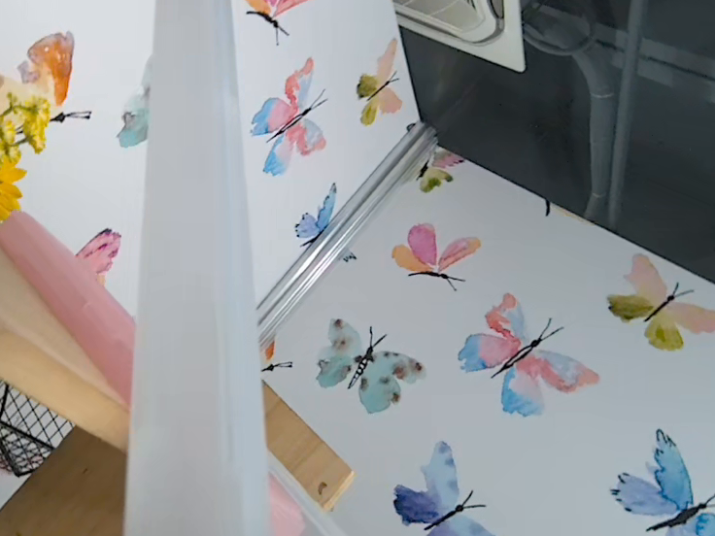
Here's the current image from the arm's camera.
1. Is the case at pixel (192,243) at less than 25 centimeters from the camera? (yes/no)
Yes
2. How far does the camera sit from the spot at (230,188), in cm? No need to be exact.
12 centimeters
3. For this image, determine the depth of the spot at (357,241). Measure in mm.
1044 millimeters
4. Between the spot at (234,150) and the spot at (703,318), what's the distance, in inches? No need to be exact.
35 inches
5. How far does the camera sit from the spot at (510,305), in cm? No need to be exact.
96 centimeters
